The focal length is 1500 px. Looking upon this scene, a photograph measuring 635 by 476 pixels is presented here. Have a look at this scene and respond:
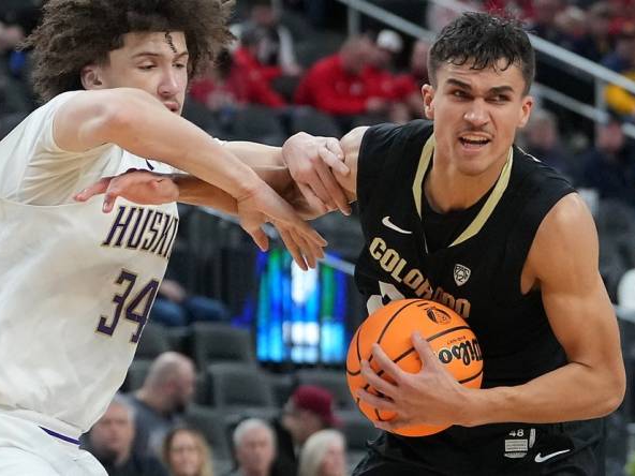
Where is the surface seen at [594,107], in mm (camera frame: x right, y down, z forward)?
(2950, -1387, 16049)

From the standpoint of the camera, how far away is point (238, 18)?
16217mm

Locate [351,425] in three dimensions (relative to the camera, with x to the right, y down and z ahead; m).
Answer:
(0.24, 1.32, 10.56)

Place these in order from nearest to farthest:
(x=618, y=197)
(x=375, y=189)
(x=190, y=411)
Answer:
(x=375, y=189)
(x=190, y=411)
(x=618, y=197)

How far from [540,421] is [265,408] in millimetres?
6061

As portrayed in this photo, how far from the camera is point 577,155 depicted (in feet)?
50.3

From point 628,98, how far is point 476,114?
472 inches

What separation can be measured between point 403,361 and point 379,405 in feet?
0.50

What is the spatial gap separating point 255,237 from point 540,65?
38.8 feet

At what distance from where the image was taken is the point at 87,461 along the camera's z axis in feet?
15.4

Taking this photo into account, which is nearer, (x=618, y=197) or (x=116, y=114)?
(x=116, y=114)

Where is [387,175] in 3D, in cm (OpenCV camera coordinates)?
(24, -21, 507)

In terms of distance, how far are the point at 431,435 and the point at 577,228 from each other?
2.93ft

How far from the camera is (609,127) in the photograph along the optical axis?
50.0 ft

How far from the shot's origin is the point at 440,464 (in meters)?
5.04

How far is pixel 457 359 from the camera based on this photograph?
462 centimetres

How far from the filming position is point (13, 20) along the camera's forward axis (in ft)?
45.8

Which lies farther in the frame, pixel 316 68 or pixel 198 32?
pixel 316 68

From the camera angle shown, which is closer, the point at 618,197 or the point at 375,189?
the point at 375,189

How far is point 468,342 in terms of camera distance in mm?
4691

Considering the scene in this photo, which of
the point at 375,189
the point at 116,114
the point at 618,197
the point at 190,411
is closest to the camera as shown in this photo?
the point at 116,114

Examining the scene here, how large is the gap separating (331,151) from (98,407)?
1233 mm

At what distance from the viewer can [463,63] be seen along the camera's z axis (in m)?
4.67
